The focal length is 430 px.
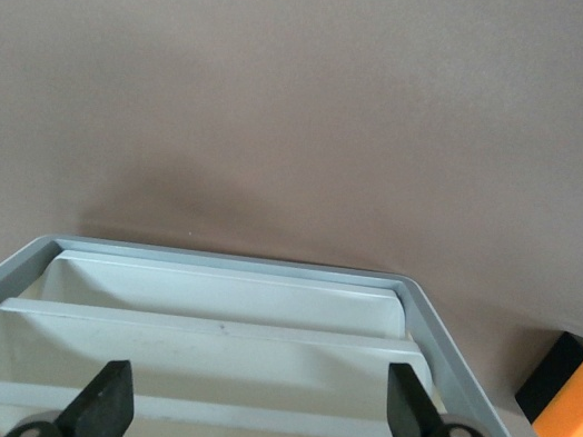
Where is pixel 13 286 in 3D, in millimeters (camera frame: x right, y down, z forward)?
(-171, 42, 261)

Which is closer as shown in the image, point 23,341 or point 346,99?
point 23,341

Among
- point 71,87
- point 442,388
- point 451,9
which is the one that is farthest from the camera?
point 71,87

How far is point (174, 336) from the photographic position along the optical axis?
0.819 feet

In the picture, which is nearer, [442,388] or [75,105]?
[442,388]

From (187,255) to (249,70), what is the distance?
13.7cm

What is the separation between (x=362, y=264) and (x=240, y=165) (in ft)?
0.388

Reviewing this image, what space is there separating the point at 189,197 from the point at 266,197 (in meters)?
0.057

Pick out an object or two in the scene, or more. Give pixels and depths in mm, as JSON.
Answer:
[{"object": "stacked cream drawer fronts", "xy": [206, 348], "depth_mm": 251}]

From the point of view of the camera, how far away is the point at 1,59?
287 millimetres

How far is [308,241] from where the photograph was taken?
0.326m

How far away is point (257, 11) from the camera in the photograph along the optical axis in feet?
0.898

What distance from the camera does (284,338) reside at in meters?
0.249

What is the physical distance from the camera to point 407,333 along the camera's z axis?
297 mm

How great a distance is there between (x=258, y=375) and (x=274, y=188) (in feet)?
0.422

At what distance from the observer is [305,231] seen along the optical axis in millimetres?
323

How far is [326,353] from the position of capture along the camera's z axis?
9.92 inches

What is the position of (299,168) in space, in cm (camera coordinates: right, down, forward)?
(0.6, -3.5, 30.7)
